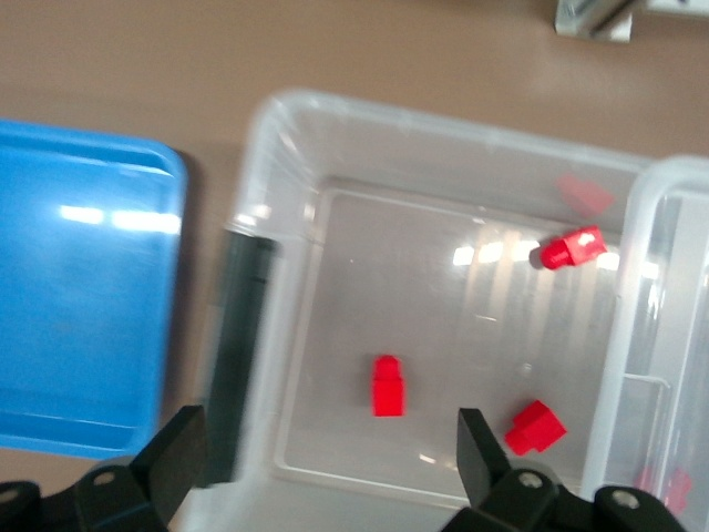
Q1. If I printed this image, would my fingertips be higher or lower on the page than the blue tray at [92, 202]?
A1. Lower

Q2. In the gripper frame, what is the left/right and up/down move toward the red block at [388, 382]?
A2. 4.0cm right; 7.2cm down

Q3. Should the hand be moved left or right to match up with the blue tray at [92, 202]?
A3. Left

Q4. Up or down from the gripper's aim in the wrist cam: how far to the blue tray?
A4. 11.0cm up

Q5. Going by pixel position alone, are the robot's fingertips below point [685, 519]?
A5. No

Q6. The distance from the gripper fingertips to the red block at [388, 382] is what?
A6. Approx. 26.9cm

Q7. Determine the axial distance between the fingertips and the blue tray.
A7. Approx. 30.2cm

